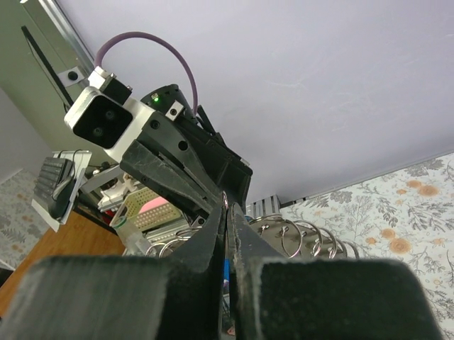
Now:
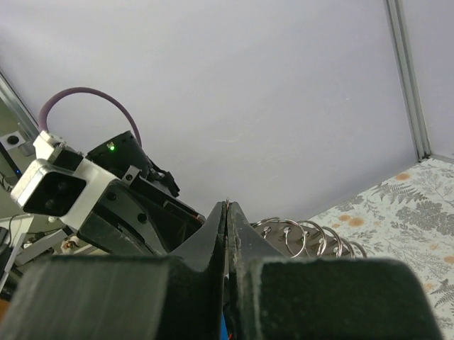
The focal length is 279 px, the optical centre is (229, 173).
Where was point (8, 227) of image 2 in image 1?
[72, 160]
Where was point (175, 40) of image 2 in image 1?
out of view
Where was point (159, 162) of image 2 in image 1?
[211, 105]
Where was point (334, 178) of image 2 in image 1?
[408, 137]
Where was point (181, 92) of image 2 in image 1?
[238, 26]
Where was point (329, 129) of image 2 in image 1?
[414, 76]
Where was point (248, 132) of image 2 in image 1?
[312, 76]
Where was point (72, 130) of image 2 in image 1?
[125, 67]
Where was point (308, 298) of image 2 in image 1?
on the gripper
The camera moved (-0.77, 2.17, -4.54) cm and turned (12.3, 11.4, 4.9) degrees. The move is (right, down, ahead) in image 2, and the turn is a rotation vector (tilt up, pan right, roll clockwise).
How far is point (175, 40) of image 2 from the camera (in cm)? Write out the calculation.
Match in image 1: out of view, so can't triangulate
Depth ~ 71.9 cm
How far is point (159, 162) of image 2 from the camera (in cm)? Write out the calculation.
Match in image 1: (211, 105)
Lens distortion: small
With the camera's turn undone = (211, 105) rotated by (-12.3, -11.4, -4.9) degrees = (152, 169)
Parallax in x = 152 - 159 = -7 px, too small to triangulate
Depth ~ 81.2 cm
